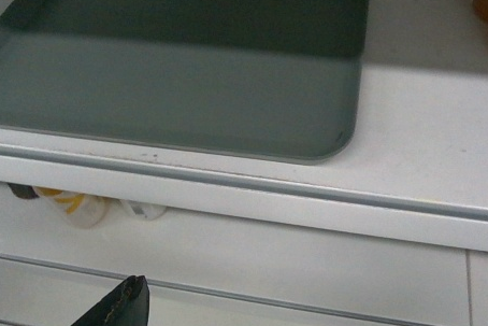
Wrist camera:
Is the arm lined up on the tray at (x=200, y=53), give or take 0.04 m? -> nope
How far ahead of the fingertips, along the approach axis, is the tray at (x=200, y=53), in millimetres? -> 322
